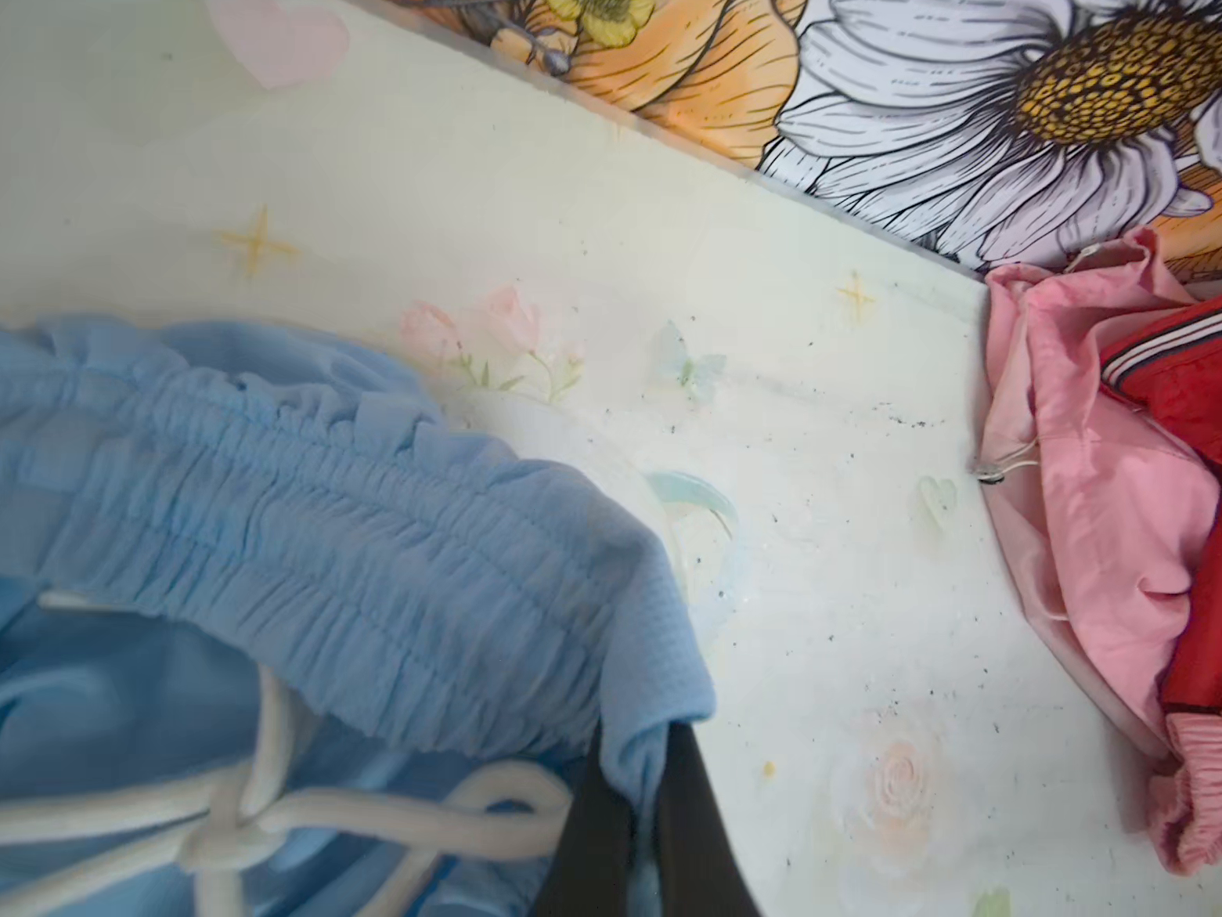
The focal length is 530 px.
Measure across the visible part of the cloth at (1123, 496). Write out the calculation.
Actual size ≈ 15.3 cm
Edge pixels: (992, 515), (1216, 484)
Apparent size = √((1216 - 992)² + (515 - 484)²) = 226 px
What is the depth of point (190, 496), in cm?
14.4
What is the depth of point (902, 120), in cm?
32.4
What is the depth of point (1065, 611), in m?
0.343
